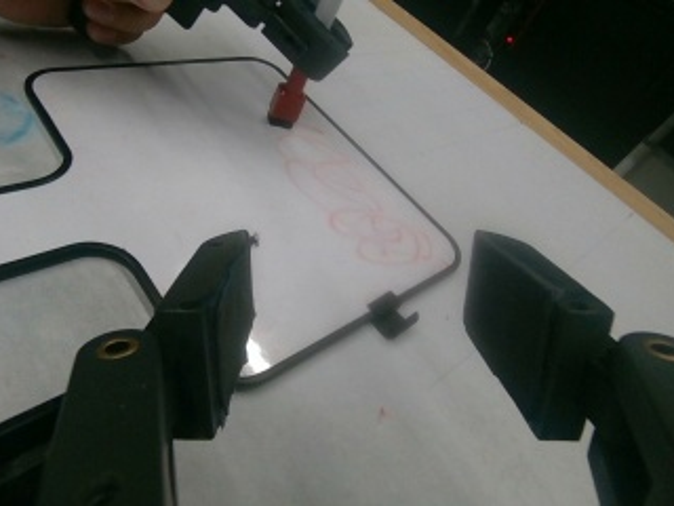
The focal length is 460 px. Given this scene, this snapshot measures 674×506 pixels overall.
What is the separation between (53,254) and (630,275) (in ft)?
1.093

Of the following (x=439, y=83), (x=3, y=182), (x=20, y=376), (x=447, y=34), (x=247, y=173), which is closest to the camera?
(x=20, y=376)

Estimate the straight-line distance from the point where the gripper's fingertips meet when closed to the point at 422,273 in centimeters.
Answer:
12.7

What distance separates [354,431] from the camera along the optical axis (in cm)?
17.0

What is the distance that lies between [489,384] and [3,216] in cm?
21.3

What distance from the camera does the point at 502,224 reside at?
295 mm

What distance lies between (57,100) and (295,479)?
211 millimetres

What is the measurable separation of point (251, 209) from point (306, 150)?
0.066 m

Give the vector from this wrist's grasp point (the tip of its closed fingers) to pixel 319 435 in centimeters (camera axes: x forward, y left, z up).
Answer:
(5.1, 1.2, -5.9)

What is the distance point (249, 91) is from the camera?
0.290 meters

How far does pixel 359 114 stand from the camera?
0.324 meters

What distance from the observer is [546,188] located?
34.8 centimetres

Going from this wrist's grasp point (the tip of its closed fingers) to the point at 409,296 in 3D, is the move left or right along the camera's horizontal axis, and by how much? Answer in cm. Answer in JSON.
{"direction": "right", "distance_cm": 2.9}

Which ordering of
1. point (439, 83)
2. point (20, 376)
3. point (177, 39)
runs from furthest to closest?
point (439, 83) → point (177, 39) → point (20, 376)

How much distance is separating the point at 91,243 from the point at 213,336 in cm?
13.1

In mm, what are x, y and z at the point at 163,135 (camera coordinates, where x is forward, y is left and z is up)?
(234, 90, 61)

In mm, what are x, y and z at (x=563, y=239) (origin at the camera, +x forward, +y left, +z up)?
(309, -151, 9)

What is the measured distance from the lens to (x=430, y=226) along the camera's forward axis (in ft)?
0.859

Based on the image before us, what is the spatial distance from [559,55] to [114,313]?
1.860 meters

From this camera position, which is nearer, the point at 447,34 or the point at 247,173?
the point at 247,173

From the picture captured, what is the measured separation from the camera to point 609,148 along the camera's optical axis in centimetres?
152.2

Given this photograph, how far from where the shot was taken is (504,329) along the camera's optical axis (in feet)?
0.287

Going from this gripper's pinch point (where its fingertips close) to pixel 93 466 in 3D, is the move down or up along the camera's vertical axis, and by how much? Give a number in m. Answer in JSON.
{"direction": "down", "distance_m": 0.016}

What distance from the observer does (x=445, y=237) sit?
260 millimetres

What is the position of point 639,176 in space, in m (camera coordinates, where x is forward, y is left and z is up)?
(1.449, -0.943, 0.240)

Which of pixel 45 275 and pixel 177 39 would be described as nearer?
pixel 45 275
